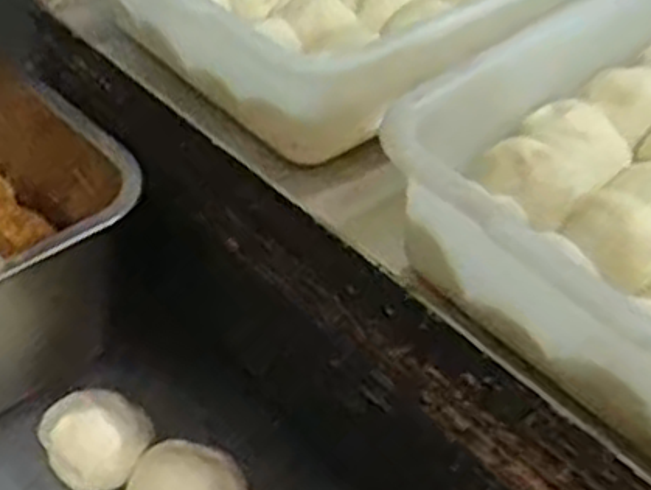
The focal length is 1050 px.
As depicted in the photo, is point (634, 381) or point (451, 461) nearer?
point (634, 381)

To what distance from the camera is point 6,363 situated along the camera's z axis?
2.179 ft

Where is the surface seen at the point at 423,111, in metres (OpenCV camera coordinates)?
(0.049, -0.068, 0.542)

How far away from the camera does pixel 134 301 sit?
2.354 feet

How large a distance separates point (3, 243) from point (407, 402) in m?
0.32

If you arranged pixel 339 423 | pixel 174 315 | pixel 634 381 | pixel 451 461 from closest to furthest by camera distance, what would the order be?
pixel 634 381
pixel 451 461
pixel 339 423
pixel 174 315

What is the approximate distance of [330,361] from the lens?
0.61 meters

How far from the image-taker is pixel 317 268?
1.928 feet

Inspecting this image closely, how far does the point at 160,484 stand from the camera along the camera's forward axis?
2.021 ft

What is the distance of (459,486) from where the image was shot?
57.5 centimetres

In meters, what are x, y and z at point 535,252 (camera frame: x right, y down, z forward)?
(0.091, 0.003, 0.471)

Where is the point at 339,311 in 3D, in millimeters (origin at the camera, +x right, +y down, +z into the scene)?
(7, 37, 589)

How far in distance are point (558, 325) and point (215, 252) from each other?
245 millimetres

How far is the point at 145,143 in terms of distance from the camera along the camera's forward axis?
66.2 cm

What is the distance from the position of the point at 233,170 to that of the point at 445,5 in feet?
0.61

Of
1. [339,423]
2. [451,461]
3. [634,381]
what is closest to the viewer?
[634,381]

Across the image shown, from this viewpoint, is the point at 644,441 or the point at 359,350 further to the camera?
the point at 359,350

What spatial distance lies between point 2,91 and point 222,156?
23.4 centimetres

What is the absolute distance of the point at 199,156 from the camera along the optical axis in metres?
0.63

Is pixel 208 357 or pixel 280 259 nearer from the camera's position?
pixel 280 259

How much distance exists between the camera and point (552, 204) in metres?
0.56

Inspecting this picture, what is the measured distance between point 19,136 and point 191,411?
24.3cm
